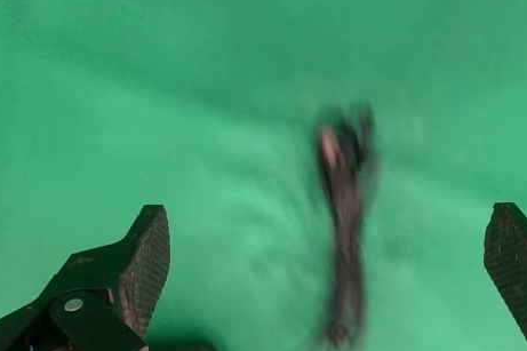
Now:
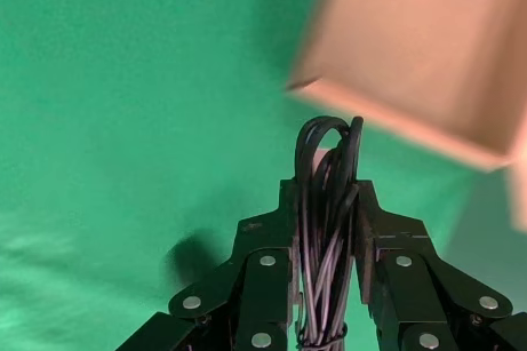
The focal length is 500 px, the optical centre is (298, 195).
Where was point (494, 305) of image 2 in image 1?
on the gripper
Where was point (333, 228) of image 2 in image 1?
moved
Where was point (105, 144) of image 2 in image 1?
[456, 3]
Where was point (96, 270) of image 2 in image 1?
[438, 182]
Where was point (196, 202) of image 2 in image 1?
out of view
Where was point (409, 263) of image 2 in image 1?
on the gripper
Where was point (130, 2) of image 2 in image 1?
out of view
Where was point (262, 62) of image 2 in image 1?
out of view
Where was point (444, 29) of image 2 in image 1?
out of view
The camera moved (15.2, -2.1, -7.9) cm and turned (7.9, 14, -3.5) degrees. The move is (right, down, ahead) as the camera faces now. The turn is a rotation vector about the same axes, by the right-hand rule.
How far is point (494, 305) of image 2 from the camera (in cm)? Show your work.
In image 1: it moves with the camera, so can't triangulate
Depth ≈ 9.8 cm
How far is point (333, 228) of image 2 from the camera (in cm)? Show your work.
In image 1: it moved, so can't triangulate
Depth ≈ 14.5 cm
